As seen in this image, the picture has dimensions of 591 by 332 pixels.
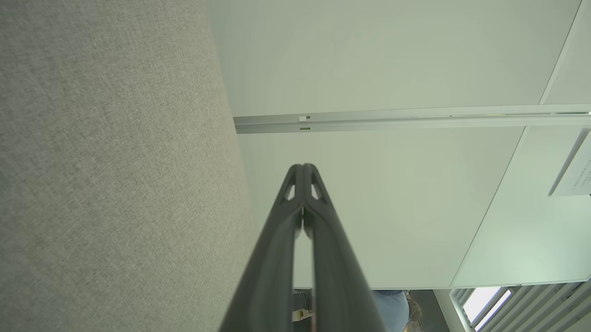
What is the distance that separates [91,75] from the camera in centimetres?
13.6

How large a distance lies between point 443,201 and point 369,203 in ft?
0.87

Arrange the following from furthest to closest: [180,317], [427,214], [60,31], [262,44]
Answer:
[427,214]
[262,44]
[180,317]
[60,31]

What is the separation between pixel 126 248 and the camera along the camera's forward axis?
160 mm

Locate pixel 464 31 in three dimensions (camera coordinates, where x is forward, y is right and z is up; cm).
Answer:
(51.6, 40.2, 30.7)

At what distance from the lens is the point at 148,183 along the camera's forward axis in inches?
7.25

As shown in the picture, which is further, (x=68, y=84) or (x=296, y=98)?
(x=296, y=98)

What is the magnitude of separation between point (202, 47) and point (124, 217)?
0.759 ft

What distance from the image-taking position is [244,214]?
43.6 centimetres

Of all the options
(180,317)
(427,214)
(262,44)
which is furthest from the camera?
(427,214)

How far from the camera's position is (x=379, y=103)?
0.64 meters

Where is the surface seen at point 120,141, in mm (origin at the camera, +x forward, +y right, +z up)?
(158, -127, 13)

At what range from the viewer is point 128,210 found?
0.16 meters

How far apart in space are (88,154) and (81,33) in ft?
0.25

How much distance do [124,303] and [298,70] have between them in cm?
59.6

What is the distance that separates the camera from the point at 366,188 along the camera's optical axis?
32.39 inches

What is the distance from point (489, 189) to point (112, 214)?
3.335ft

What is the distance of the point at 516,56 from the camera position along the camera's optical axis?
53.0 cm

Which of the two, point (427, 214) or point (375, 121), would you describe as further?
point (427, 214)

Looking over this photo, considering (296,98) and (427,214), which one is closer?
(296,98)

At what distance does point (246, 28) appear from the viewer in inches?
22.56

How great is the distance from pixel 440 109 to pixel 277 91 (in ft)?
1.55

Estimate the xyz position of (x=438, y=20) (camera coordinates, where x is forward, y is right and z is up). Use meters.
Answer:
(0.509, 0.334, 0.328)
